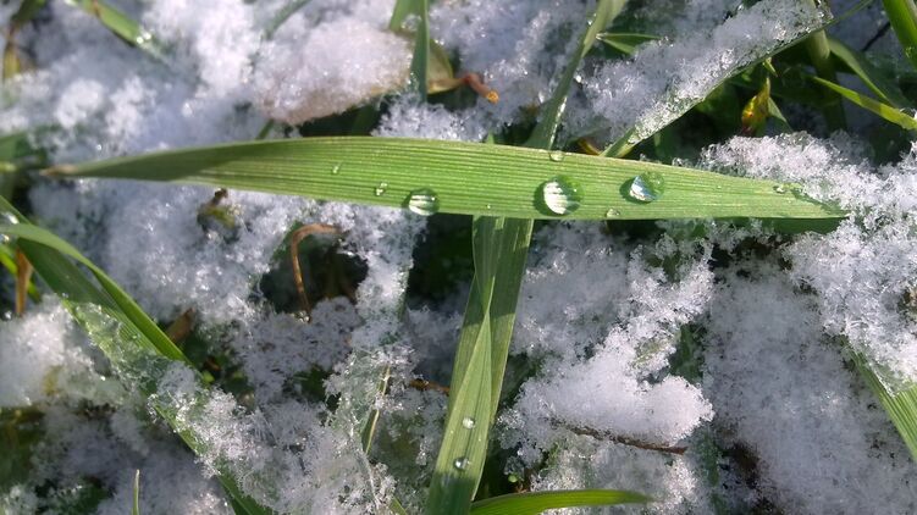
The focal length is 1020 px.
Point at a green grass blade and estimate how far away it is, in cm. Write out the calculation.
Pixel: (459, 180)
Edges: (62, 167), (838, 216)
Apparent size = sqrt((838 - 62)**2 + (216 - 167)**2) = 778 px
True size ~ 8.0 cm
Distance from the camera = focal length * true size / apparent size = 1020 * 8.0 / 778 = 10.5 cm
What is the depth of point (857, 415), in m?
0.109
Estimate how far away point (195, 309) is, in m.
0.124
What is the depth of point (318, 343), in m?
0.122
